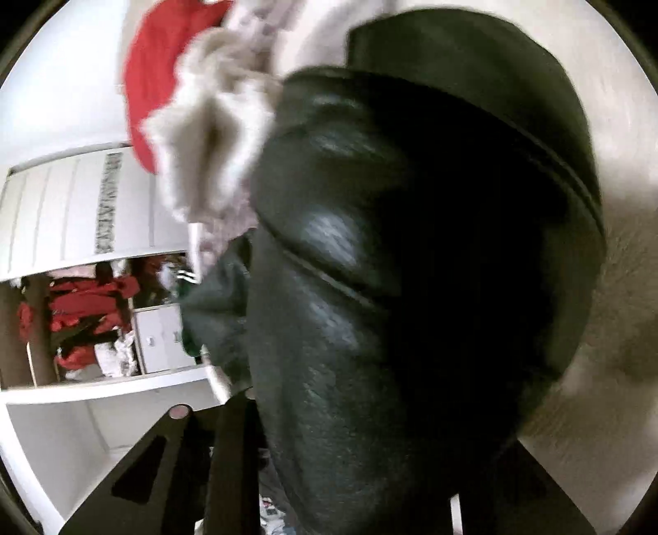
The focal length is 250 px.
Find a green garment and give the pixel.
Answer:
[214,304]

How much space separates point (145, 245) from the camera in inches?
57.07

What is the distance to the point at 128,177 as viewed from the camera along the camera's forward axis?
55.75 inches

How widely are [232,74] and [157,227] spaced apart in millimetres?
1739

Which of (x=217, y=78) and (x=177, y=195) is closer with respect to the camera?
(x=217, y=78)

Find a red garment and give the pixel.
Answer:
(161,69)

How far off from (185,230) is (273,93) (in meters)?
1.724

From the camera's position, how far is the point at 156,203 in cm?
153.5

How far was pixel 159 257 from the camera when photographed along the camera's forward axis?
1.567 metres

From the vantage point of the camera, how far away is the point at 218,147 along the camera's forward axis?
0.968ft

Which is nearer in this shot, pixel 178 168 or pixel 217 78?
pixel 217 78

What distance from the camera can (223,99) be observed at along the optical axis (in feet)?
0.757

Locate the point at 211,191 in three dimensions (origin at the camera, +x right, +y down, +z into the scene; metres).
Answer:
(-0.190, -0.148, 0.361)

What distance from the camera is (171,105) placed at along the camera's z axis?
213mm

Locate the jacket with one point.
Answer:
(411, 268)

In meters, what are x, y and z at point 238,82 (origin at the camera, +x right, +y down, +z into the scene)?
(-0.111, -0.246, 0.224)

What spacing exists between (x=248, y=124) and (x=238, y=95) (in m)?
0.043

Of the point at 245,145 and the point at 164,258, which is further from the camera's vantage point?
the point at 164,258

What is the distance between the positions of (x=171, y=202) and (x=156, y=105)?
72.7 centimetres

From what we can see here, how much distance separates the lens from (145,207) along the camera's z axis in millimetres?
1481
